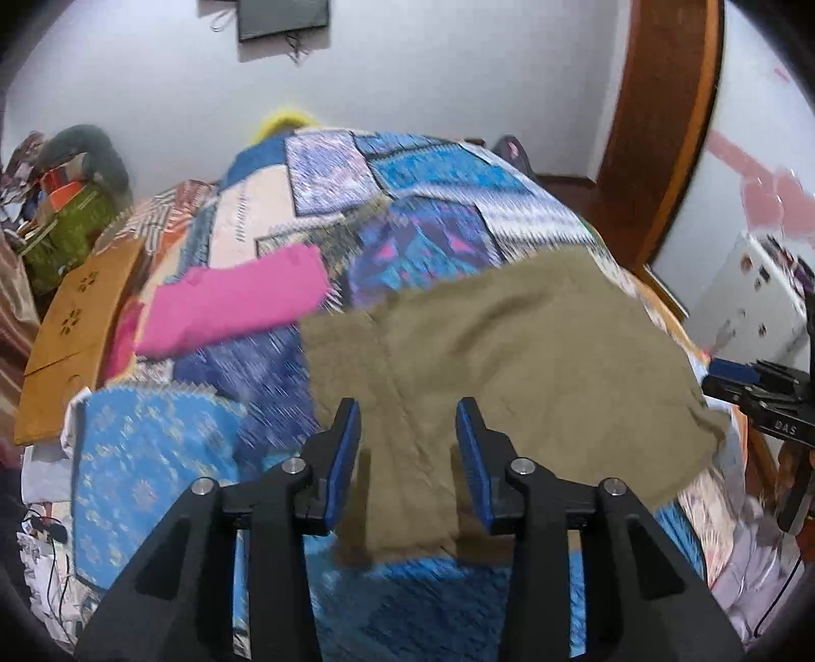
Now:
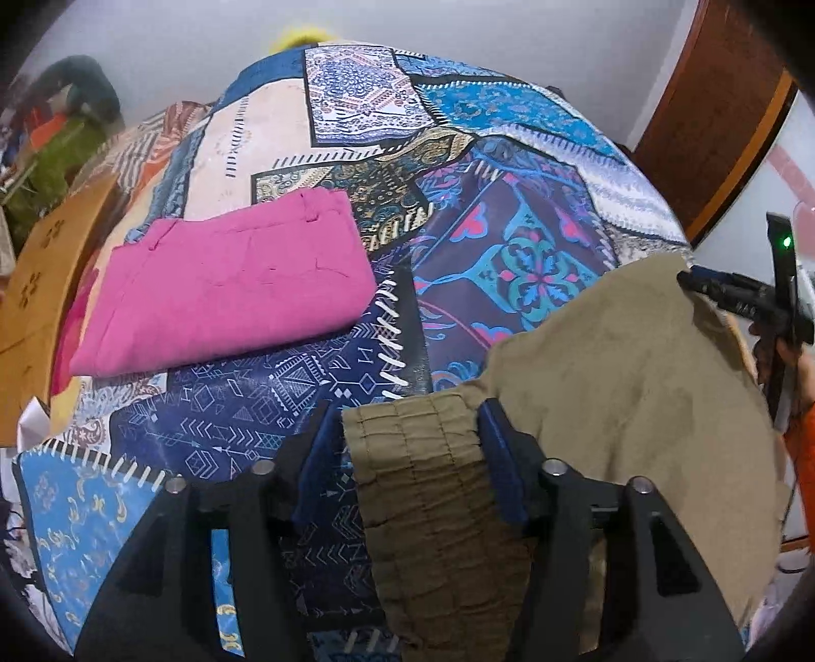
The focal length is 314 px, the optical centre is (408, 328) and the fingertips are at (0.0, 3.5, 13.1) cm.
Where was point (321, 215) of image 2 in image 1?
[302, 261]
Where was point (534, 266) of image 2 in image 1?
[427, 269]
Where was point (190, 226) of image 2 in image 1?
[216, 271]
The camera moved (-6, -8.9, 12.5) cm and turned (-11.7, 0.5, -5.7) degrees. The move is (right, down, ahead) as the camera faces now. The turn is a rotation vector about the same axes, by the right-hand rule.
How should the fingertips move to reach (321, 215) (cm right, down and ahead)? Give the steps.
Same point in image 1: (302, 261)
Lens distortion: small
With the camera's turn undone = (302, 261) rotated by (11.7, -0.5, 5.7) degrees = (302, 178)
Parallax in y = 178 − 215 = -37 px
Pixels from centre = 178 − 328 = -150 px
Depth = (focal length × move down − pixels from centre × move ahead) ÷ parallax = (314 × (-8.9) − (-150) × 12.5) ÷ (-37) = (-2794.6 − (-1875)) ÷ (-37) = -919.6 ÷ (-37) = 24.9 cm
Right of the camera ≈ -7.5 cm
Down from the camera ≈ -9.7 cm
Offset = (right, down, depth) − fingertips = (-7.5, -9.7, 24.9) − (0.0, 3.5, 13.1) = (-7.5, -13.2, 11.8) cm
Between the fingers? no
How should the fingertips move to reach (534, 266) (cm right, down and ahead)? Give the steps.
Same point in image 1: (427, 269)
Lens distortion: too large to triangulate
Depth ≈ 20.3 cm
Right of the camera ≈ 8.7 cm
Down from the camera ≈ -4.3 cm
Offset = (right, down, depth) − fingertips = (8.7, -4.3, 20.3) − (0.0, 3.5, 13.1) = (8.7, -7.8, 7.2) cm
Between the fingers? no
